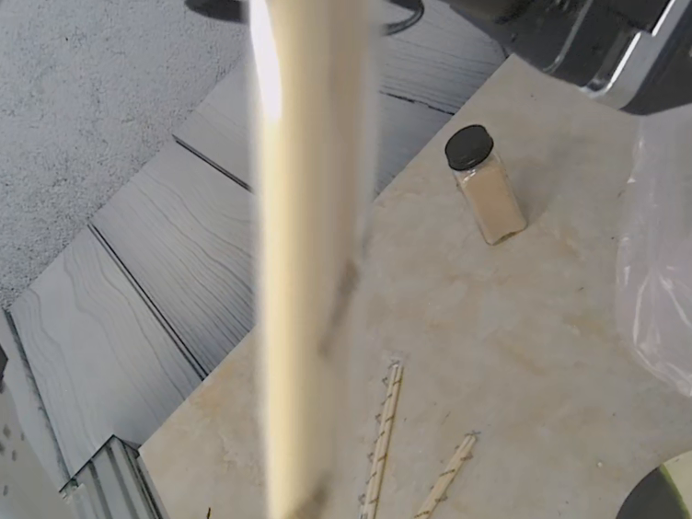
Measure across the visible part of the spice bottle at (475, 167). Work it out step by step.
Real span ≈ 11.0 cm
Edges: (460, 128), (505, 238)
Apparent span = √((505 - 460)² + (238 - 128)²) = 119 px
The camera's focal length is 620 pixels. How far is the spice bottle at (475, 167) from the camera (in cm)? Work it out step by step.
Depth = focal length · real span / apparent span = 620 · 11.0 / 119 = 57.3 cm
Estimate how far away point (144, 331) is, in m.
0.734
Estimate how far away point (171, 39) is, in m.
0.628
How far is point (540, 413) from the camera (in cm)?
48.2
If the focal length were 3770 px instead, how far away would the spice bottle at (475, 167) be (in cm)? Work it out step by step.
Depth = focal length · real span / apparent span = 3770 · 11.0 / 119 = 348.5 cm
